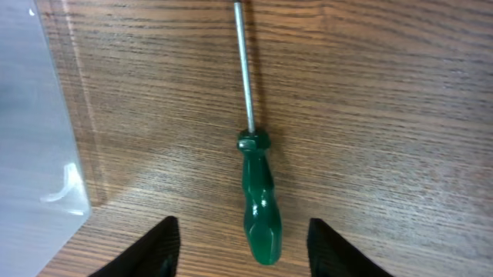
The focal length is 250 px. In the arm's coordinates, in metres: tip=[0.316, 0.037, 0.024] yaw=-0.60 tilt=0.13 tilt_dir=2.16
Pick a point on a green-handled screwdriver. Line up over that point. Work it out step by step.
Green-handled screwdriver: pixel (263, 224)
Spot straight below the gripper: (250, 192)
Offset right in the picture: about 0.007 m
Offset up in the picture: about -0.016 m
Picture right, in the arm's axes = (cos(yaw), sin(yaw)) = (cos(-0.60), sin(-0.60)) = (0.825, -0.565)
Picture up, in the arm's axes = (-sin(yaw), cos(yaw)) = (0.565, 0.825)
Move = offset right * picture right + offset up * picture up = 0.007 * (0.825, -0.565) + (-0.016) * (0.565, 0.825) = (-0.003, -0.017) m
Goal = tip + move = (0.316, 0.037) + (-0.003, -0.017) = (0.313, 0.020) m
Distance to move = sqrt((-0.003)^2 + (-0.017)^2) = 0.017 m
Lined up before moving (within 0.02 m)? 0.017 < 0.02, so yes
